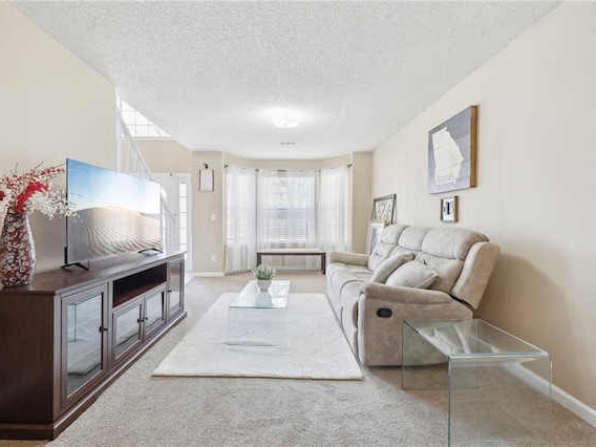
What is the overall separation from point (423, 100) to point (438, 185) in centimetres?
90

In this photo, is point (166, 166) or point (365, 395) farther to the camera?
point (166, 166)

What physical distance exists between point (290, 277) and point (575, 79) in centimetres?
457

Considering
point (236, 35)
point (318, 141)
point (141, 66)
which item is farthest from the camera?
point (318, 141)

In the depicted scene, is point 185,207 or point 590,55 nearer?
point 590,55

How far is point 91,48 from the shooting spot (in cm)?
222

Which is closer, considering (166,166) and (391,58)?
(391,58)

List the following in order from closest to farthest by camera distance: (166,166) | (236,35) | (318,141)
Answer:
(236,35) → (318,141) → (166,166)

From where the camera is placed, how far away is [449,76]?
2.70m

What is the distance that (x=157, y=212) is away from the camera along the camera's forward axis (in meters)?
3.33

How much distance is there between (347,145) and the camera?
523cm

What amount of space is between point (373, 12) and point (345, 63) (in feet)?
1.97

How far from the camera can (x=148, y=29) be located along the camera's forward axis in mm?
1985

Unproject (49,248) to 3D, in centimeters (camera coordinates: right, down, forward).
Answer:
(-177, 18, 213)

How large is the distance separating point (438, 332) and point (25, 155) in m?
2.86

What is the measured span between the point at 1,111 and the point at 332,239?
513 cm

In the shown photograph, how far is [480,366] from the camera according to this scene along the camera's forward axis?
173 cm

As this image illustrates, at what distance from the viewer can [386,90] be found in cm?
300

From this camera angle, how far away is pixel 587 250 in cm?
170

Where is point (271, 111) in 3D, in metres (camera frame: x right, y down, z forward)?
(-0.31, -1.29, 3.53)

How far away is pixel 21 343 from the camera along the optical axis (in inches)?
60.1

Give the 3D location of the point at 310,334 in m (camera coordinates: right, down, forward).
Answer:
(0.11, 1.05, 2.91)

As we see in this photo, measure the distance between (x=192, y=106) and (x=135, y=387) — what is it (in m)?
2.73
